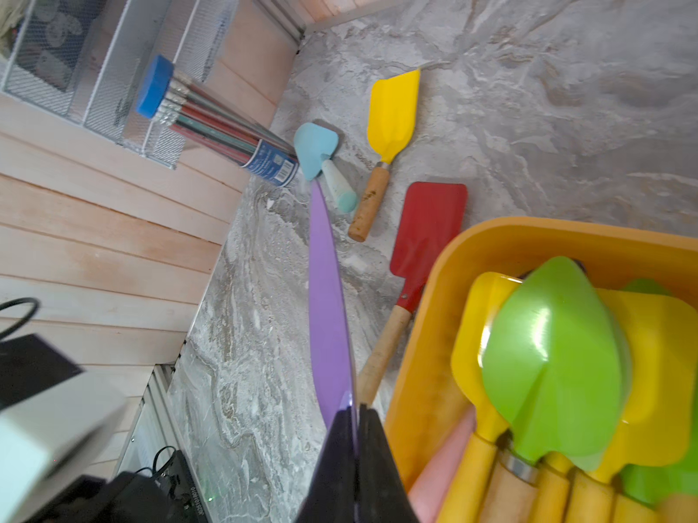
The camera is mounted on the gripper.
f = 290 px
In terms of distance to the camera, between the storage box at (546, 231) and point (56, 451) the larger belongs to the storage box at (546, 231).
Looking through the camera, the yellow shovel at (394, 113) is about 0.332 m away.
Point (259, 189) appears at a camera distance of 0.528 m.
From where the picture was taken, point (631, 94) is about 0.204 m away.
